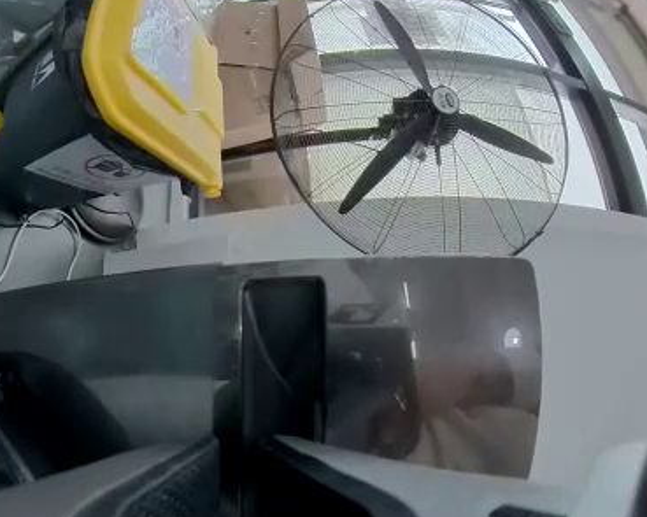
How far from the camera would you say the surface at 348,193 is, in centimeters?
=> About 65.6 cm.
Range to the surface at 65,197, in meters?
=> 0.451 m from the camera.
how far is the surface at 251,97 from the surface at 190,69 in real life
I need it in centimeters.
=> ~62.8 cm
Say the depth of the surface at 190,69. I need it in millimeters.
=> Somewhere near 415 mm.
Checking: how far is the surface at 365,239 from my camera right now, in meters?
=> I'd estimate 0.652 m.
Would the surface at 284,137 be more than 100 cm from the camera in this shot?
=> no
